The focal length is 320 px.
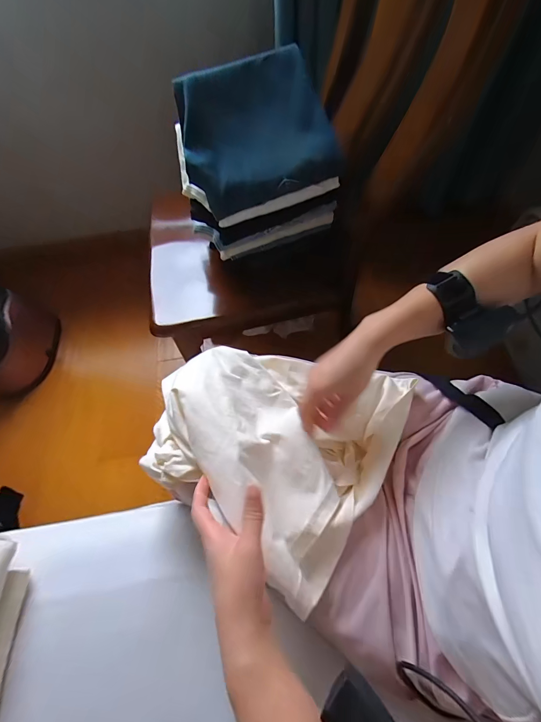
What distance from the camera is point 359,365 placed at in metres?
0.361

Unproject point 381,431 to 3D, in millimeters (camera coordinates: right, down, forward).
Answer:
(141, 88, 418)

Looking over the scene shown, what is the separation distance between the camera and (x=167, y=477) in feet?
1.300

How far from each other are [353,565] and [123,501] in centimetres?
75.7

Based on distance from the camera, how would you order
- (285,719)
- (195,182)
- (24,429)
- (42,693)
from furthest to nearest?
(24,429), (195,182), (42,693), (285,719)

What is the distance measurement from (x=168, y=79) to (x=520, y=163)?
123.0 cm

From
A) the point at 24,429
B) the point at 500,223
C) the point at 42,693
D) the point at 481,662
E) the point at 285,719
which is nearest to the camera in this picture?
the point at 285,719

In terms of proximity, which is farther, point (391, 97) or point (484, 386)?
point (391, 97)

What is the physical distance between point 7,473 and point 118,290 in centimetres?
65.0

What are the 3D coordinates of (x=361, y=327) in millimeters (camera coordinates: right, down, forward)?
(103, -40, 365)

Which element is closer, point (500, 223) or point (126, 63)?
point (500, 223)

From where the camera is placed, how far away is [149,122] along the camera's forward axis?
4.322 ft

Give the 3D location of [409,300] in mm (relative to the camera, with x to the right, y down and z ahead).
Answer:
(152, -67, 348)

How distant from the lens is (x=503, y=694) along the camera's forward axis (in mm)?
296

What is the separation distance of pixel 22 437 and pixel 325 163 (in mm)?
1151

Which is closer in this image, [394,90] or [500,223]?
[394,90]

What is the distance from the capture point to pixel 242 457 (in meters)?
0.372

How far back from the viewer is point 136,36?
3.072 feet

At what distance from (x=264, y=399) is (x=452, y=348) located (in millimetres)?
229

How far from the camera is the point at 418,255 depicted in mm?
879

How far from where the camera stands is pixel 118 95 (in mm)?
1231

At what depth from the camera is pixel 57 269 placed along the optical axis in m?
1.056

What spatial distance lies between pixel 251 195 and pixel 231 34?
0.575m
